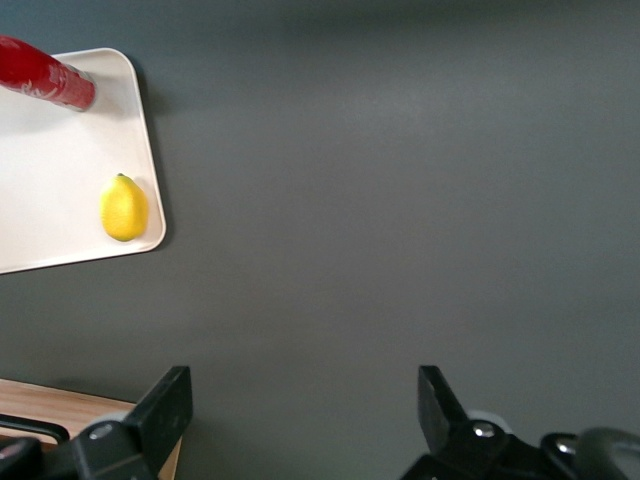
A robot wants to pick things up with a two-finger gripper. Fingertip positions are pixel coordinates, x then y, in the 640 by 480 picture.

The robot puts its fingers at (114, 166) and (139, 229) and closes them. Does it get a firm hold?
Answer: No

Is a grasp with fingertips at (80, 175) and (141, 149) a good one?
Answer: No

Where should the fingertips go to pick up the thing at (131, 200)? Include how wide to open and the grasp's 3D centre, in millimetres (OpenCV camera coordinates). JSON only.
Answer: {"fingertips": [[96, 214], [160, 204]], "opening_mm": 85, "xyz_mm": [-260, -41, 508]}

